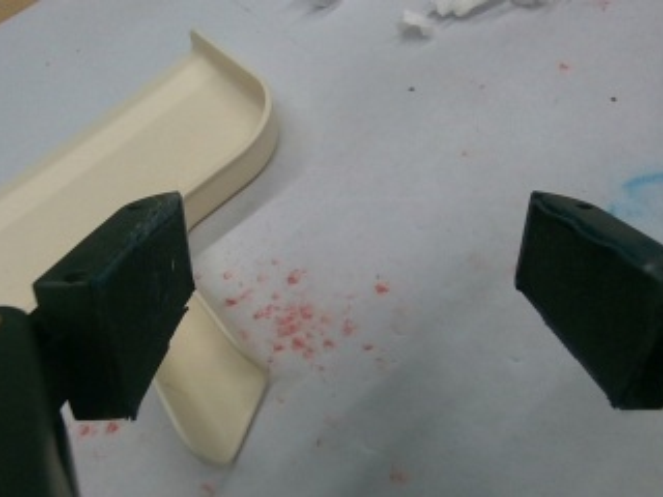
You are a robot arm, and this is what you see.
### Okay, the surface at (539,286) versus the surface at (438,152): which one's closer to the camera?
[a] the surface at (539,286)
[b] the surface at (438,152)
a

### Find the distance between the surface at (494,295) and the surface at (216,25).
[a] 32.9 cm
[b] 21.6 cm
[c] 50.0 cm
b

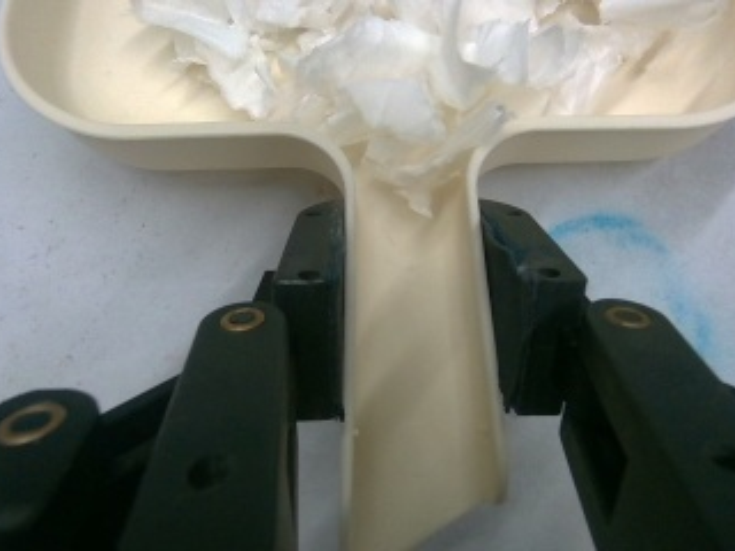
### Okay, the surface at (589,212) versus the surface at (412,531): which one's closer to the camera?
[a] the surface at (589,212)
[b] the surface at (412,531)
b

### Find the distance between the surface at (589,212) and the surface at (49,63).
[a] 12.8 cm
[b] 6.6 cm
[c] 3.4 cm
a

